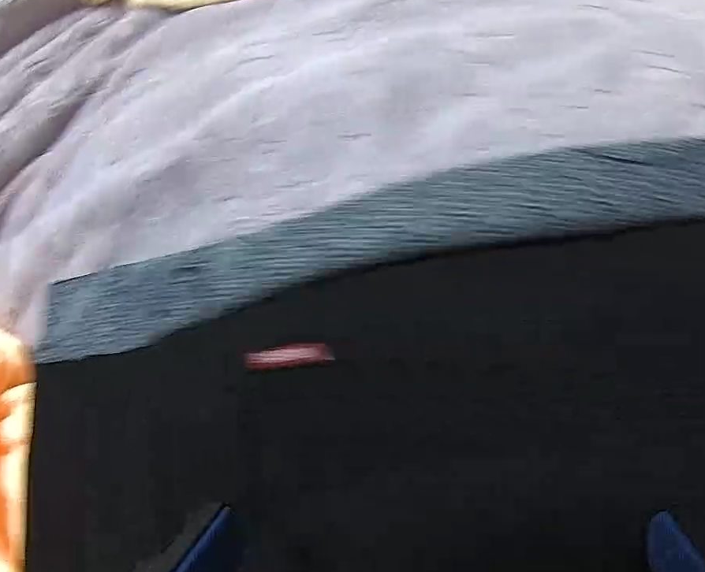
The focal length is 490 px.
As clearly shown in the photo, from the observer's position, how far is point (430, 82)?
215 millimetres

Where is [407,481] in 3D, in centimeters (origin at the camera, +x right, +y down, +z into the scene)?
(1.6, 6.0, 14.0)

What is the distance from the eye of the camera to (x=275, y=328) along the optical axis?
176mm

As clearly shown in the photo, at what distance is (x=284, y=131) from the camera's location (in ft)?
0.752

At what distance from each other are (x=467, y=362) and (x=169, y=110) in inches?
8.90

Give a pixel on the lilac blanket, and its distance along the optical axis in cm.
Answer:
(359, 89), 22.6 cm

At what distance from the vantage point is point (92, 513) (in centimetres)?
16.9

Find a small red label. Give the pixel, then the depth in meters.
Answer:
(289, 356), 0.170 meters

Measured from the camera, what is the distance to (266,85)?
0.244 metres

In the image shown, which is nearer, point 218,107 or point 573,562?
point 573,562

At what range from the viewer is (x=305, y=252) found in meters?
0.188

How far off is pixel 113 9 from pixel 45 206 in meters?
0.216

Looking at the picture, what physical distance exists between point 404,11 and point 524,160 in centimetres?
13.0

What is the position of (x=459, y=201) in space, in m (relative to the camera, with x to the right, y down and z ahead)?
(0.039, -0.033, 0.180)

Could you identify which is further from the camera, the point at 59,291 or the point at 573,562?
the point at 59,291

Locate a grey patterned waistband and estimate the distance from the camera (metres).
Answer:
[517, 206], 0.171 metres

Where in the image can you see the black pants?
(517, 458)

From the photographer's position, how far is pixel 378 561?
0.433 feet

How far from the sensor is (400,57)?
227 mm

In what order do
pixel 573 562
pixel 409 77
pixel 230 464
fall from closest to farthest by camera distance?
pixel 573 562
pixel 230 464
pixel 409 77

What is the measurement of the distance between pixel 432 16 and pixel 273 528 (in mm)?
253
